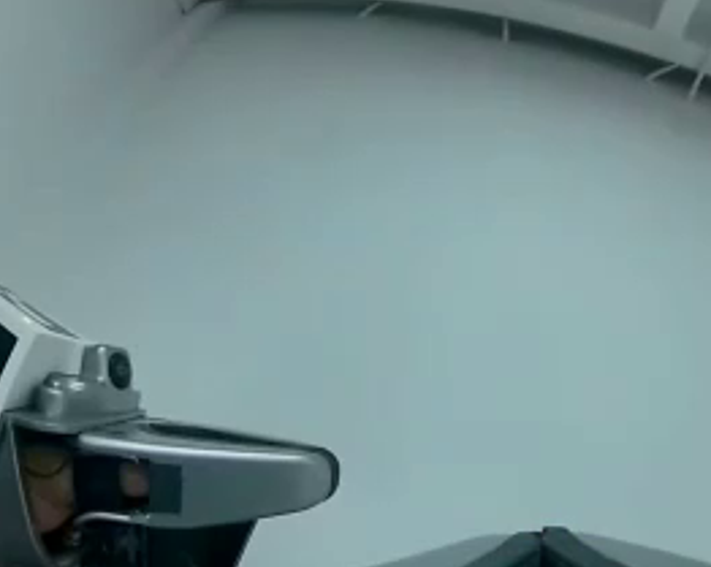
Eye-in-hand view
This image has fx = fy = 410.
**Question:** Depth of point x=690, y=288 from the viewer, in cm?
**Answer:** 78.5 cm

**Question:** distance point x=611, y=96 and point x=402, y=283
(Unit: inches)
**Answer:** 38.5 in

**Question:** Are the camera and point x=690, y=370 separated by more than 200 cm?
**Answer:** no

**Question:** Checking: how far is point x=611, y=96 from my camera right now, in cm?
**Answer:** 115.0 cm

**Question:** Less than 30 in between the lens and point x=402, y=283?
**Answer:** no

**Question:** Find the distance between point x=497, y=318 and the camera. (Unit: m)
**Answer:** 0.888 m

